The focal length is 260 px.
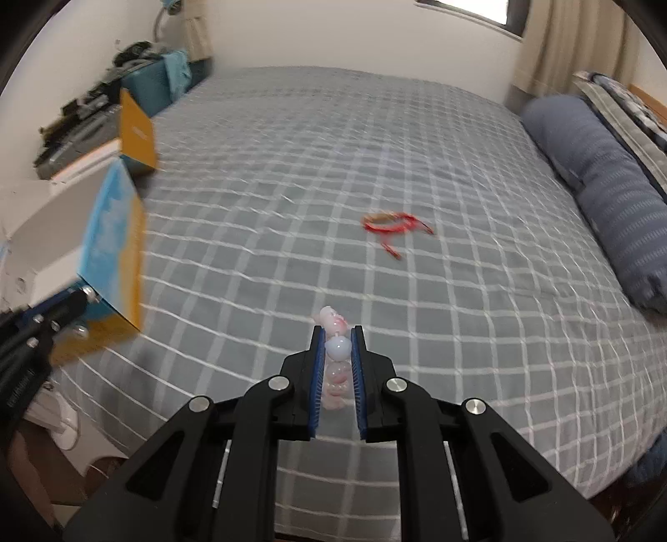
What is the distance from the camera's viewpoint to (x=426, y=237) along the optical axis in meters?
0.329

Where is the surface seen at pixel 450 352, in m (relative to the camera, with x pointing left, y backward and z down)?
(-0.111, -0.235, 0.082)

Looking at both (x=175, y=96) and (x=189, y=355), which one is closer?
(x=189, y=355)

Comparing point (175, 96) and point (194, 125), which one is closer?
point (194, 125)

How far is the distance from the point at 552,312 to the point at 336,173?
411 mm

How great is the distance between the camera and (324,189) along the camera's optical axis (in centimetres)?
38.5

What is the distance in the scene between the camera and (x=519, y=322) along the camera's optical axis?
0.843 feet

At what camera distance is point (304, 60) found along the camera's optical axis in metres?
0.857

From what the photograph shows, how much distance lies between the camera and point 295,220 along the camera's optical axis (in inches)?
13.21

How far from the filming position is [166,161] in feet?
1.482

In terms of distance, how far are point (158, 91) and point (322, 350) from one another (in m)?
1.221

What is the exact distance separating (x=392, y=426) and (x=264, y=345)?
0.194m

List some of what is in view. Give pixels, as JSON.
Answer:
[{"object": "pale pink bead bracelet", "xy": [337, 363]}, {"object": "red cord bracelet", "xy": [392, 227]}]

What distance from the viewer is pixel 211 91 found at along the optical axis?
0.782 metres

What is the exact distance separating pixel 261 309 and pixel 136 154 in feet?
1.197

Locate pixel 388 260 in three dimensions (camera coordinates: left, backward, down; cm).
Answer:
(-5.6, -29.8, -1.3)

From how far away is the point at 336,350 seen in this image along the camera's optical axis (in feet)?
0.363

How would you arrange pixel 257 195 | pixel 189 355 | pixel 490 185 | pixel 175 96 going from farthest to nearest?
pixel 175 96 → pixel 490 185 → pixel 257 195 → pixel 189 355
